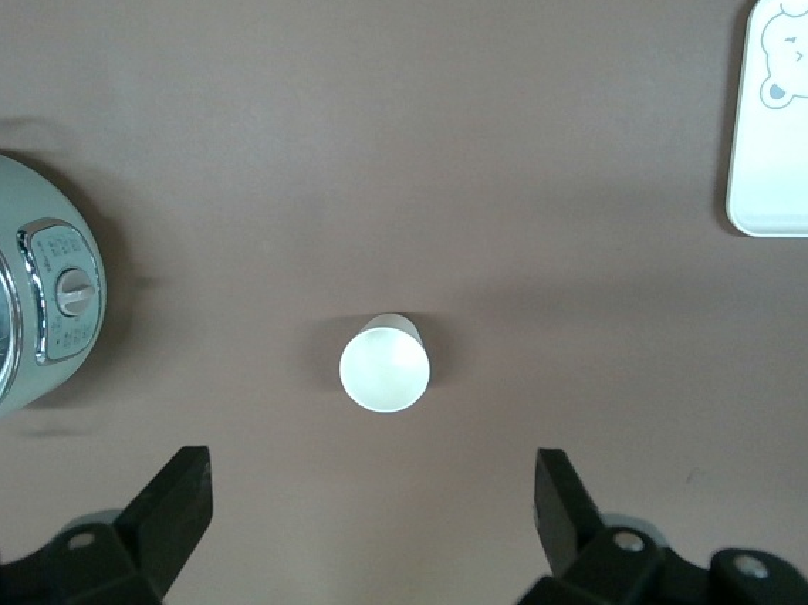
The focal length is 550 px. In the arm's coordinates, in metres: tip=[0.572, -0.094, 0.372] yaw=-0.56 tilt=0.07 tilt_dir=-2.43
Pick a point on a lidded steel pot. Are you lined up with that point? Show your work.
Lidded steel pot: pixel (4, 294)
Going straight down, the gripper lands at: (406, 272)
Error right in the image ≈ -0.302 m
Error up in the image ≈ 0.010 m (measured parallel to the ground, though from here the point appears below the landing spot)
Image right, in the arm's axes = (cos(yaw), sin(yaw)) = (cos(-0.56), sin(-0.56)) = (0.847, -0.531)
Image up, in the arm's axes = (-sin(yaw), cos(yaw)) = (0.531, 0.847)
Move = error right × image right + error up × image up = -0.302 × (0.847, -0.531) + 0.010 × (0.531, 0.847) = (-0.250, 0.169) m
Target = tip + move = (0.572, -0.094) + (-0.250, 0.169) = (0.322, 0.075) m
Distance to move = √((-0.250)² + 0.169²) = 0.302 m
Lined up (within 0.02 m)? 0.302 ≥ 0.02, so no
